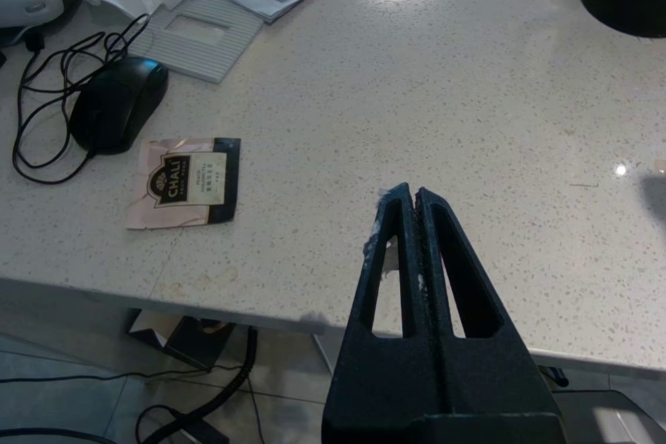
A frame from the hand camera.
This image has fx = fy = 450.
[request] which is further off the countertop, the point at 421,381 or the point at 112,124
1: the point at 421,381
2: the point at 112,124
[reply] 1
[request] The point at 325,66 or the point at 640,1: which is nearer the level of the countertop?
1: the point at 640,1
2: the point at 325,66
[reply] 2
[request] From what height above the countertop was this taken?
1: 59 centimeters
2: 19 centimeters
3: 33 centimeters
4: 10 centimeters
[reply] 3
